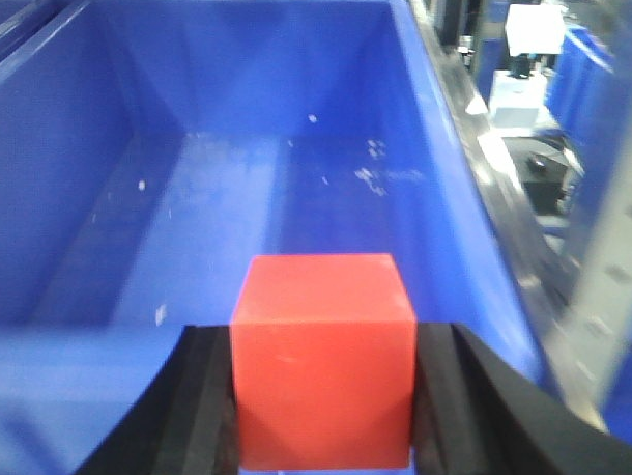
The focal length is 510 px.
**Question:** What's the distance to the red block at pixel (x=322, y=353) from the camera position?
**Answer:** ~95 mm.

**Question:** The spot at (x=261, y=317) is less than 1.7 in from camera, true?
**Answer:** No.

